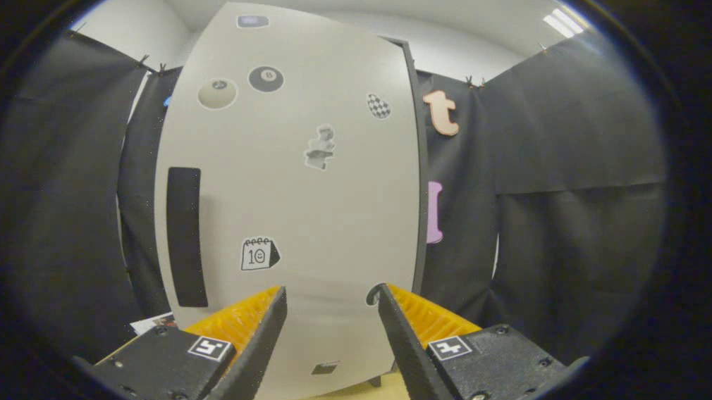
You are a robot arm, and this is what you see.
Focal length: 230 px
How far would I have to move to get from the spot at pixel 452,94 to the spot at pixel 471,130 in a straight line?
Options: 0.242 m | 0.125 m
0.242 m
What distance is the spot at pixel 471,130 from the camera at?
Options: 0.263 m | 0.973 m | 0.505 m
0.973 m
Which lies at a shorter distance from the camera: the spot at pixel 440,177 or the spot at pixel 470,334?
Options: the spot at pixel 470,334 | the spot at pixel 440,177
the spot at pixel 470,334
